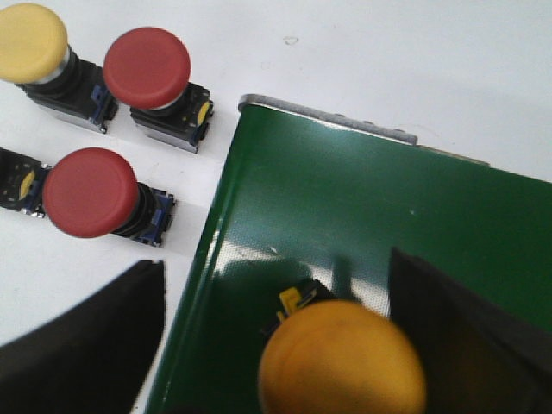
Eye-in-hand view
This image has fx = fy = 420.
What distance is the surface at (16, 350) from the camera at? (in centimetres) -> approximately 7.0 centimetres
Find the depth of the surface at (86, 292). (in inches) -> approximately 9.3 inches
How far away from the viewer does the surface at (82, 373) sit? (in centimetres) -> approximately 7.7 centimetres
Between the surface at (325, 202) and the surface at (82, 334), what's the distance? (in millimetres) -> approximately 117 millimetres
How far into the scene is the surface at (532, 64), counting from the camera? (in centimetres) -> approximately 26.9 centimetres
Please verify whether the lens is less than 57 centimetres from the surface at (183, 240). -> yes
